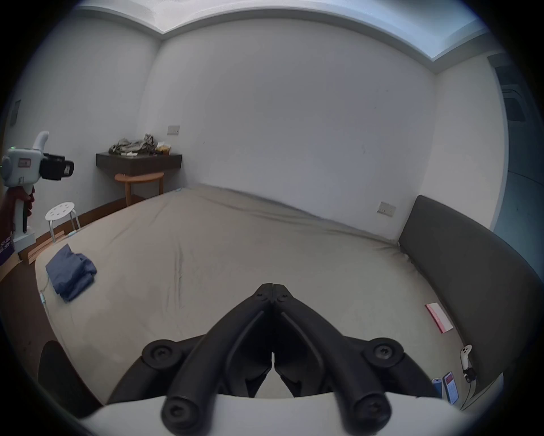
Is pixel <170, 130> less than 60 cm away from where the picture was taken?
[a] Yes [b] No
b
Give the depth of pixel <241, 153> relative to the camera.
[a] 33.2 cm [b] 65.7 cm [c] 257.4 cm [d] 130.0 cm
d
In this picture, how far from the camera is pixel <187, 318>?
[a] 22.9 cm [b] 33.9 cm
b
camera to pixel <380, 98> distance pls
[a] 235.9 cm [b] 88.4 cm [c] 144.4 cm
b
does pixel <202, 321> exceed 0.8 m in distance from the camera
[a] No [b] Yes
a
